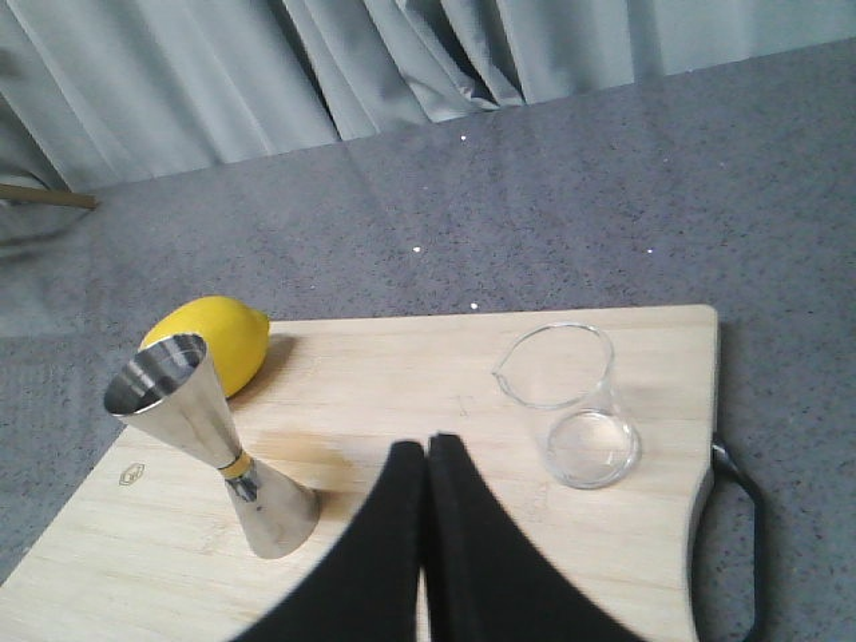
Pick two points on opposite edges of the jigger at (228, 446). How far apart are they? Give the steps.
Physical size ~ 12.2 cm
Edges: (135, 356), (313, 528)
Size in pixels = sqrt((313 - 135)**2 + (528 - 356)**2) = 248 px
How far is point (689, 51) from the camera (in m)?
0.60
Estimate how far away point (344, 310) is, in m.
0.50
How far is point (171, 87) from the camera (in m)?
0.82
